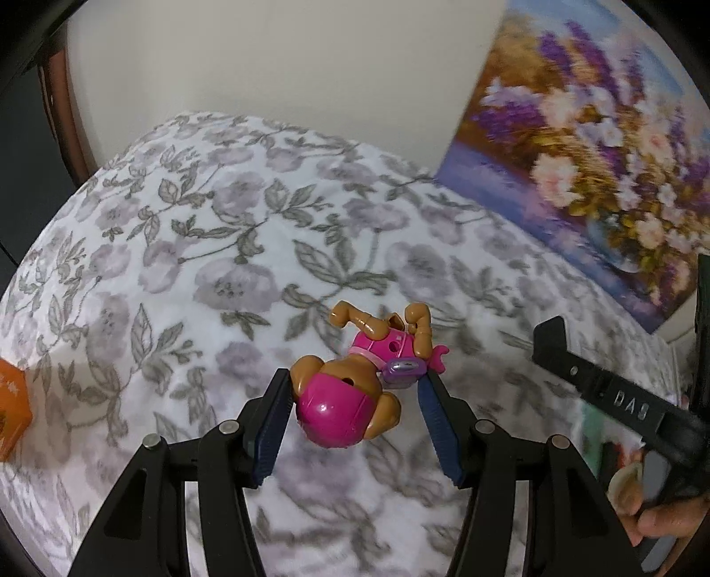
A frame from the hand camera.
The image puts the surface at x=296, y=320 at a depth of 20.6 centimetres.
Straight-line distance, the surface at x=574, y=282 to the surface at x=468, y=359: 25.8 centimetres.
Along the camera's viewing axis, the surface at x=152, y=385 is 15.8 centimetres out.
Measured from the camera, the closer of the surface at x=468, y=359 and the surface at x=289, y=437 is the surface at x=289, y=437.
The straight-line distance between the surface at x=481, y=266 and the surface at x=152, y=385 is 32.9 centimetres.
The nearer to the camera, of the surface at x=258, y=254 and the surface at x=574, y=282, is the surface at x=258, y=254.
